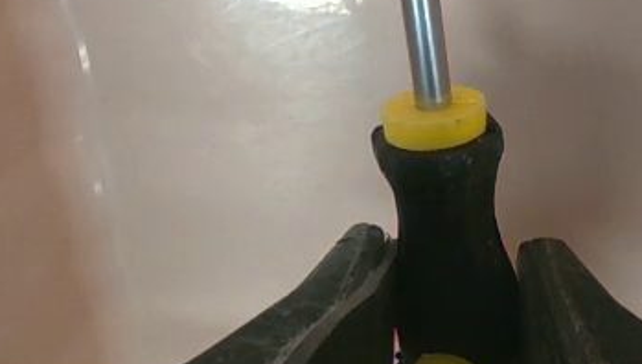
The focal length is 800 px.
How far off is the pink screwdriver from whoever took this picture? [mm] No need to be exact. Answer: The camera can't see the pink screwdriver from here.
